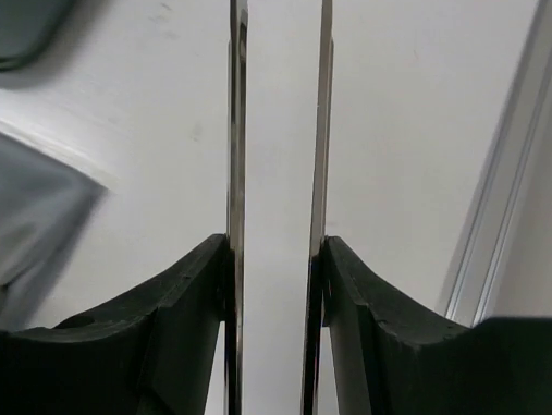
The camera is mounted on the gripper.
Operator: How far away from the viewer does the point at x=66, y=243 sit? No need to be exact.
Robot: Roughly 28 centimetres
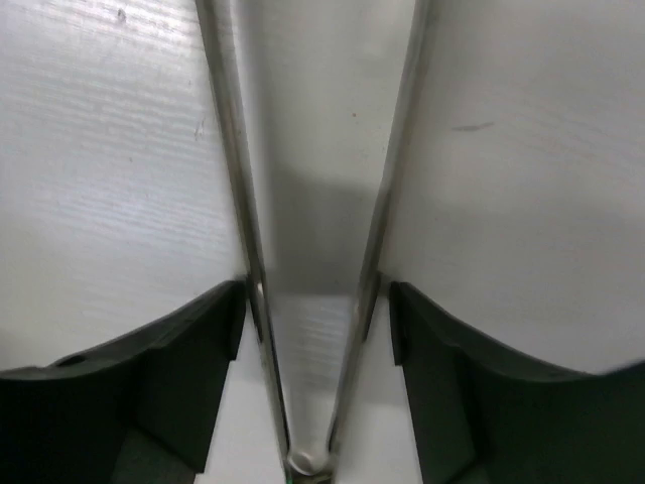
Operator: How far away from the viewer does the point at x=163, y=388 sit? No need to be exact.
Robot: Roughly 9 centimetres
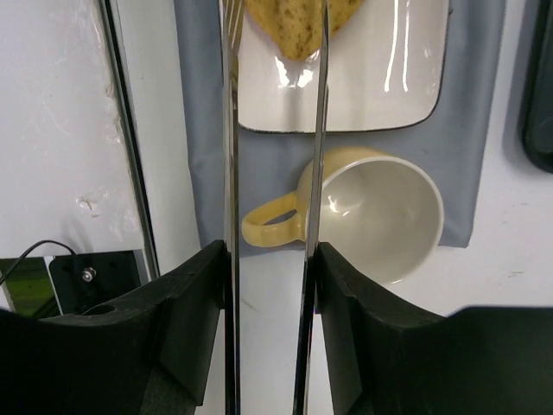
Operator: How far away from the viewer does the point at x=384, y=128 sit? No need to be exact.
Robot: Roughly 25 centimetres
